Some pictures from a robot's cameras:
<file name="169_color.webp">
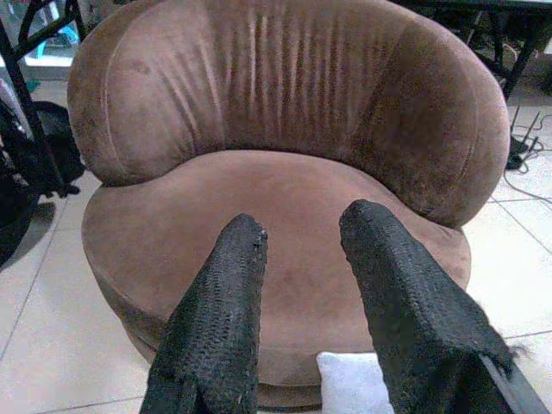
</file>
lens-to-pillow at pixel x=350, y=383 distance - 20 inches
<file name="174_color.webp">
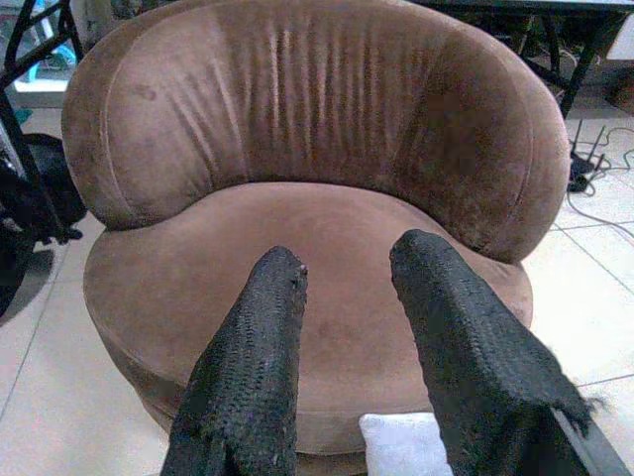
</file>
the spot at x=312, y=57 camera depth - 32 inches
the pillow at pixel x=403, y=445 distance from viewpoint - 20 inches
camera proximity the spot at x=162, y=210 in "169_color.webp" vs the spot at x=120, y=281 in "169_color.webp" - the spot at x=120, y=281 in "169_color.webp"
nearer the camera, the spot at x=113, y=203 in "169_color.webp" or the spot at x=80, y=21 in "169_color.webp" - the spot at x=113, y=203 in "169_color.webp"
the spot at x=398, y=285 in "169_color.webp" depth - 3 inches
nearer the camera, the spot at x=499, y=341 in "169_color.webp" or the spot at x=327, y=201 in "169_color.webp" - the spot at x=499, y=341 in "169_color.webp"
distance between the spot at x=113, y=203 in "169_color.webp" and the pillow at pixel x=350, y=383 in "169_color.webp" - 21 inches
